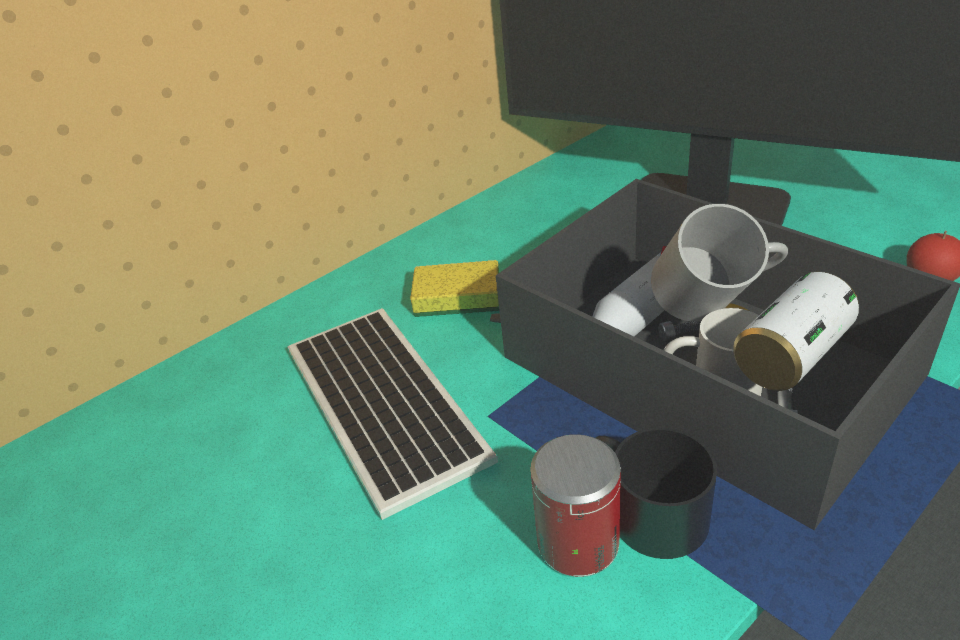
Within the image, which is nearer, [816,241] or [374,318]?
[816,241]

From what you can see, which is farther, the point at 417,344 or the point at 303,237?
the point at 303,237

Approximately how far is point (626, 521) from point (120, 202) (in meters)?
0.641

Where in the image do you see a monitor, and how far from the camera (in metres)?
(743, 78), 0.967 metres

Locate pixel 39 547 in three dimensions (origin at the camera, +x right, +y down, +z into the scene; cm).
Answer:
(-43.9, 22.7, 76.1)

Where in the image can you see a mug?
[664, 479]

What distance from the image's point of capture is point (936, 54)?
857 millimetres

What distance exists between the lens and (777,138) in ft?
3.262

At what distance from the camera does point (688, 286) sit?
29.53 inches

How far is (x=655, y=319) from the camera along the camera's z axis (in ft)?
3.055

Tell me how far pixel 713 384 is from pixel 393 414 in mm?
341

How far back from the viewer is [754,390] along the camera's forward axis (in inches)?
30.72

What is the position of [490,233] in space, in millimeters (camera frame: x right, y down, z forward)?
(16, -128, 1129)

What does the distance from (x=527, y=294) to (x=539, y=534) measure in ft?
0.846

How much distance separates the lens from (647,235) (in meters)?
0.997

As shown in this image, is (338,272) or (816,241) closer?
(816,241)

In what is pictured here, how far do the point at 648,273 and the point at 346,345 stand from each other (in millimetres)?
374

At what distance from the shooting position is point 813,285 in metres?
0.721

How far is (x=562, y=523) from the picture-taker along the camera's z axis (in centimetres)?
62.6
